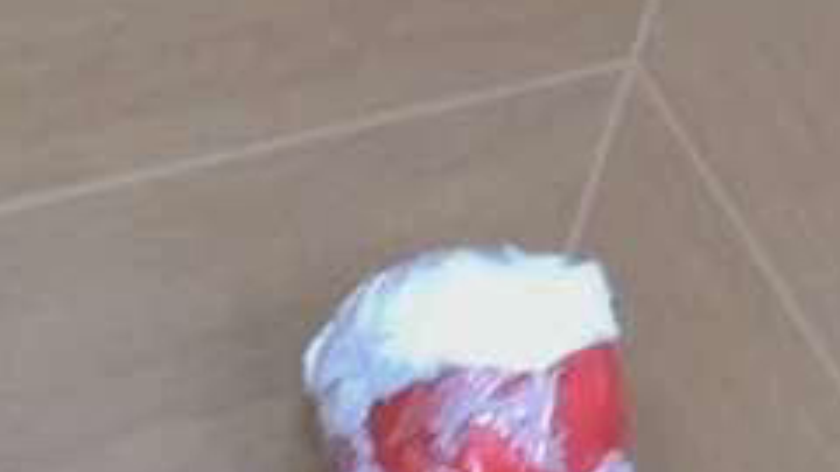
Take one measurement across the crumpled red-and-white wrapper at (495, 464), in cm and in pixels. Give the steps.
Physical size: about 4.5 cm
Edge pixels: (331, 460), (632, 468)
Apparent size = sqrt((632 - 331)^2 + (468 - 460)^2) = 301 px
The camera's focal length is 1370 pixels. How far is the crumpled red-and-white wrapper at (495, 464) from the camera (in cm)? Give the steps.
Distance from the camera = focal length * physical size / apparent size = 1370 * 4.5 / 301 = 20.5 cm
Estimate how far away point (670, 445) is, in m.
0.27
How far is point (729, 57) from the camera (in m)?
0.33
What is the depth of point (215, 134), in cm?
27.5
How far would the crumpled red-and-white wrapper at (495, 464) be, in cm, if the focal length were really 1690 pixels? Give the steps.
Distance from the camera = focal length * physical size / apparent size = 1690 * 4.5 / 301 = 25.3 cm
